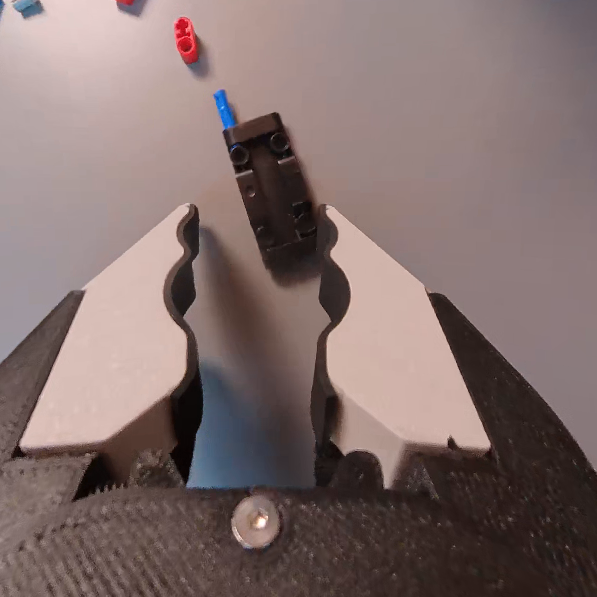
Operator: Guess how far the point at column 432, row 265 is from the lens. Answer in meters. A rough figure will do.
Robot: 0.16 m
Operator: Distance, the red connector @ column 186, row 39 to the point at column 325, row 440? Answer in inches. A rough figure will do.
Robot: 6 in
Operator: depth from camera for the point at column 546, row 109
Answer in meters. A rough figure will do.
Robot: 0.16 m
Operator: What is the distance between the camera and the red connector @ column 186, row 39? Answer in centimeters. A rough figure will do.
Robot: 14 cm
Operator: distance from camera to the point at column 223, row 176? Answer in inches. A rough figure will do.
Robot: 6 in
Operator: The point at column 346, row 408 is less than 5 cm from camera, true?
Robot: No
